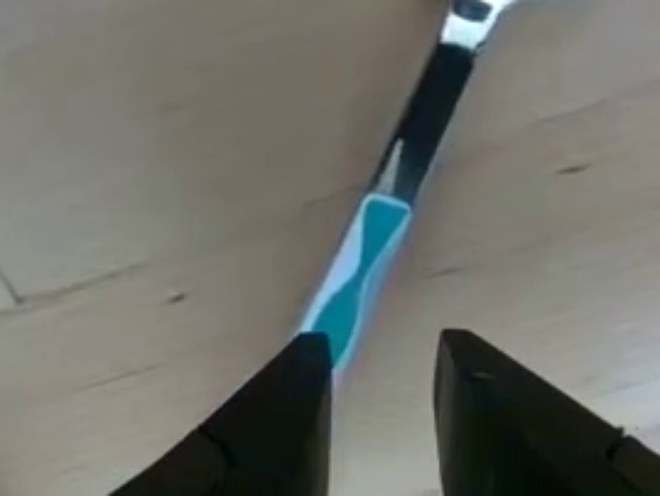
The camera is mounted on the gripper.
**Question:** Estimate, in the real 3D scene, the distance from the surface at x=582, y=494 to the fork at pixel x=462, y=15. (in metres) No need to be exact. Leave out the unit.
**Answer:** 0.06

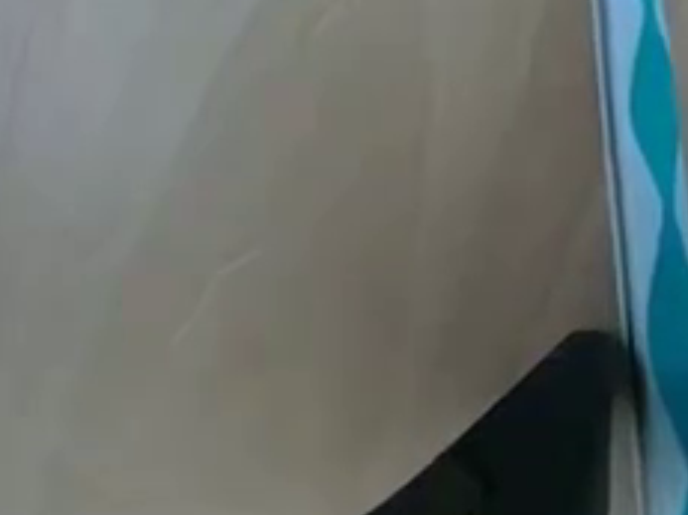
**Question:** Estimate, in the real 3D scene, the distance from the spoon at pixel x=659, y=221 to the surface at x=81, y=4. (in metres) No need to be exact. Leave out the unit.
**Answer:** 0.06

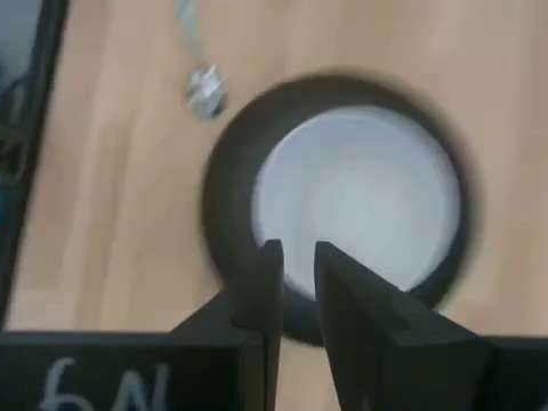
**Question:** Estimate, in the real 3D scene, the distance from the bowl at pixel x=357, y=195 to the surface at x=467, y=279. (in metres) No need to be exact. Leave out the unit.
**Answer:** 0.14

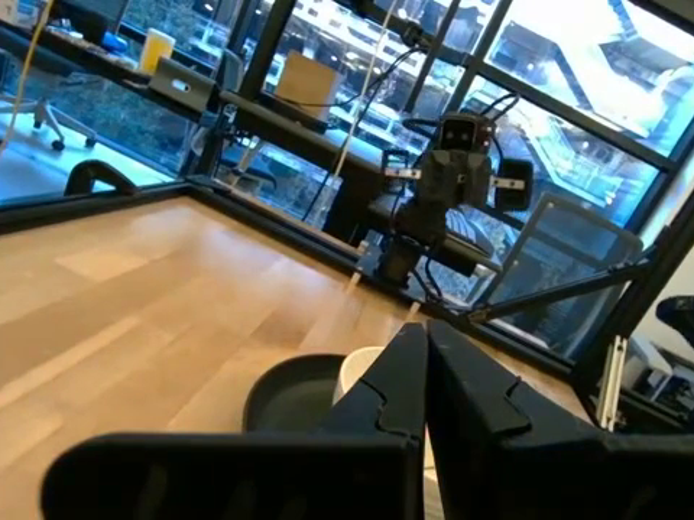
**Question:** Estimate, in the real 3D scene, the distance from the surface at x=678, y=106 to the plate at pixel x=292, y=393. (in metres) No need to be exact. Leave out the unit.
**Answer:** 3.82

